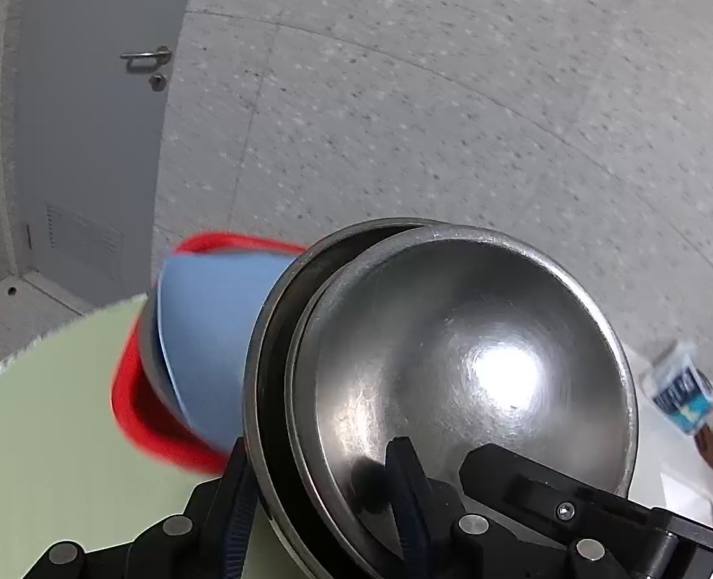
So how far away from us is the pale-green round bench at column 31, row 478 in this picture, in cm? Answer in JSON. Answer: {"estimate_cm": 21.1}
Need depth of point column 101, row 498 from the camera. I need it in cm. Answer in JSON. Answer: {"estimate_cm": 22.7}
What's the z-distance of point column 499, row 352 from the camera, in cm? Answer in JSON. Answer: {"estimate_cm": 15.4}
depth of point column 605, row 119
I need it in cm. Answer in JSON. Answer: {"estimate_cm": 50.3}
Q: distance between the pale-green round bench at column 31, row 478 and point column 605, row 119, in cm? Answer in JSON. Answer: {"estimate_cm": 80.3}
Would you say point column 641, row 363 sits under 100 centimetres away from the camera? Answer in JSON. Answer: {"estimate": true}
